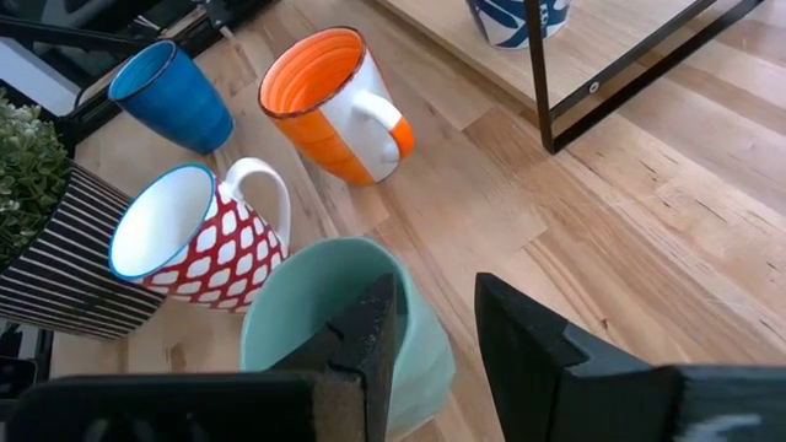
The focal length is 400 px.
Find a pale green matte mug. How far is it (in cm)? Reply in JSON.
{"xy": [315, 283], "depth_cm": 21.7}
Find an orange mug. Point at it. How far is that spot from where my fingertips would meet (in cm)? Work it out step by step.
Where the fingertips would meet: at (439, 289), depth ≈ 10.9 cm
Orange mug: at (326, 103), depth ≈ 25.2 cm
Forward = object depth - fingertip depth = 25.2 - 10.9 = 14.3 cm
Right of the fingertips ≈ -5.8 cm
Down from the fingertips ≈ -9.3 cm
Total distance = √(forward² + right² + down²) = √(14.3² + (-5.8)² + (-9.3)²) = 18.0 cm
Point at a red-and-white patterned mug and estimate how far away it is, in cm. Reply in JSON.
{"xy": [198, 249], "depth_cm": 23.3}
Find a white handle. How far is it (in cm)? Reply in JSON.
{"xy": [247, 166], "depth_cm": 26.4}
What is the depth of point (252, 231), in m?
0.269
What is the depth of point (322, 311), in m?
0.231
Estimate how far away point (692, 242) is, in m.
0.227
